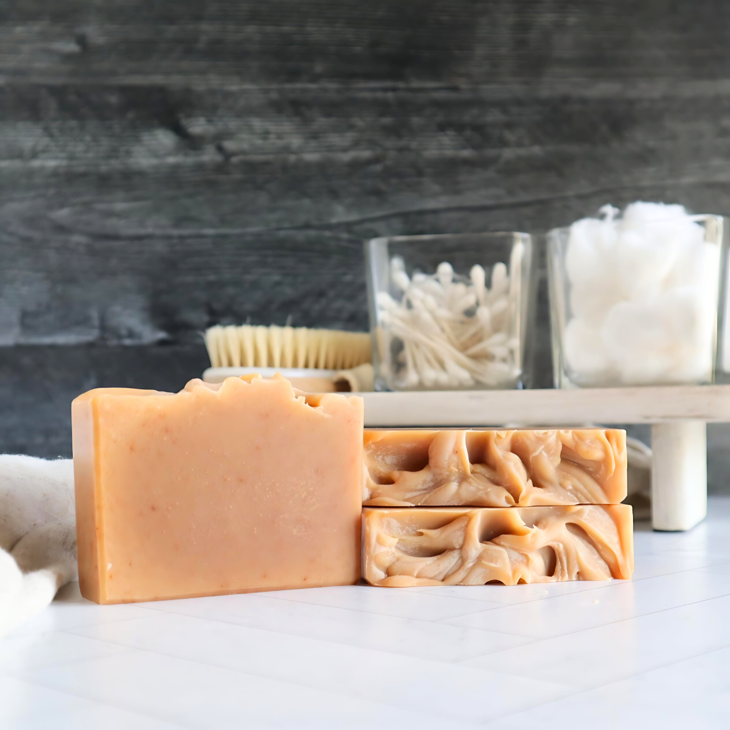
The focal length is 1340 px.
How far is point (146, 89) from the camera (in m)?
0.745
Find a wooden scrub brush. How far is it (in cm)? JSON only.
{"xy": [292, 354], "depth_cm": 65.7}
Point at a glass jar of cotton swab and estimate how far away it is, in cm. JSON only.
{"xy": [450, 309], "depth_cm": 62.6}
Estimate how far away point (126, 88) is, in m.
0.745
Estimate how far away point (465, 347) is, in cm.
62.9
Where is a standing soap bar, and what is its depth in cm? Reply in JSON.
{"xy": [217, 490], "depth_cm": 45.3}
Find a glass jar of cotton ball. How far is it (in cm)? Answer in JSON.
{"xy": [635, 297], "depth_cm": 58.5}
